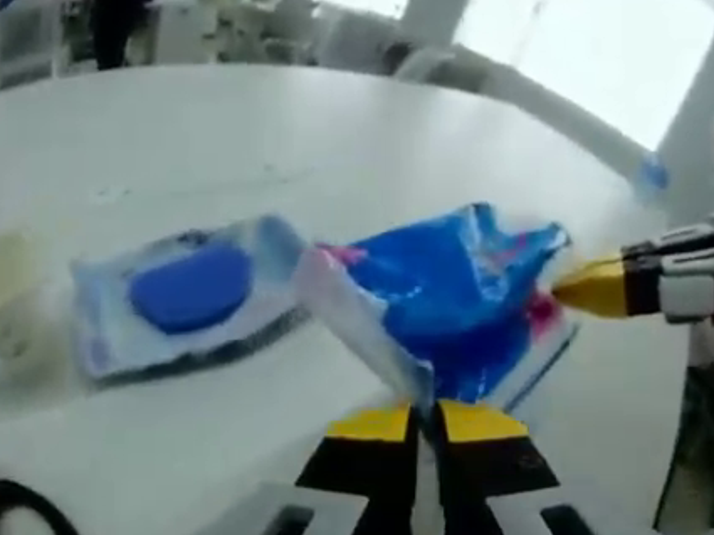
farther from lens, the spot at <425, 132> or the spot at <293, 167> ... the spot at <425, 132>
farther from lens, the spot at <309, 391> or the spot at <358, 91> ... the spot at <358, 91>
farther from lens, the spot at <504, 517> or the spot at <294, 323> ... the spot at <294, 323>
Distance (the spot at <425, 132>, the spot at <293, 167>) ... 407 millimeters
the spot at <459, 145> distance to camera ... 757 millimeters
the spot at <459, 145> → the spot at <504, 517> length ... 805 millimeters
